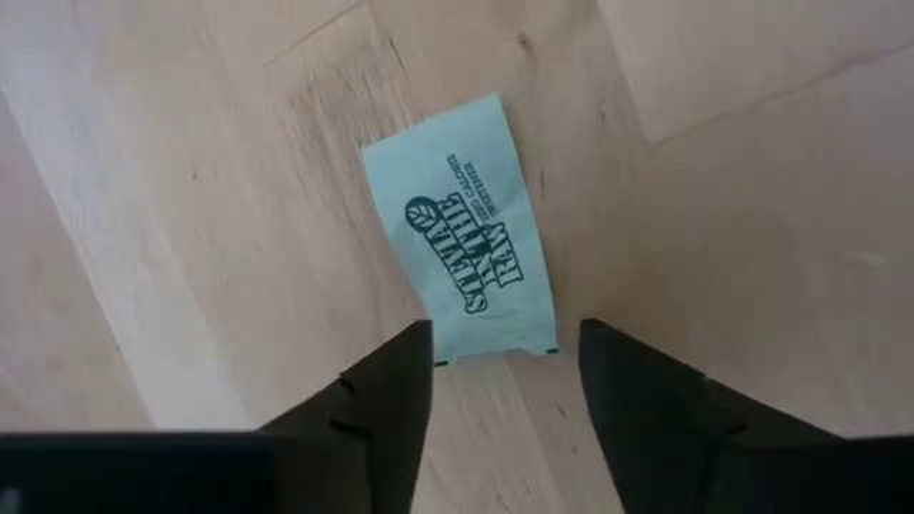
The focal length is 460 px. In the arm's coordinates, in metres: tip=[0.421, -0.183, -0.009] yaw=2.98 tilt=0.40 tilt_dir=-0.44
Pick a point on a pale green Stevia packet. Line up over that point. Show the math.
Pale green Stevia packet: at (466, 250)
Spot straight below the gripper: (503, 337)
Offset right in the image ~ -0.004 m
Offset up in the image ~ 0.024 m
Image right, in the arm's axes = (cos(yaw), sin(yaw)) = (cos(2.98), sin(2.98)) = (-0.987, 0.161)
Image up, in the arm's axes = (-sin(yaw), cos(yaw)) = (-0.161, -0.987)
Move = offset right * image right + offset up * image up = -0.004 * (-0.987, 0.161) + 0.024 * (-0.161, -0.987) = (0.000, -0.024) m
Target = tip + move = (0.421, -0.183) + (0.000, -0.024) = (0.421, -0.207) m
Distance to move = sqrt(0.000**2 + (-0.024)**2) = 0.024 m
Lined up already (within 0.02 m)? 0.024 >= 0.02, so no
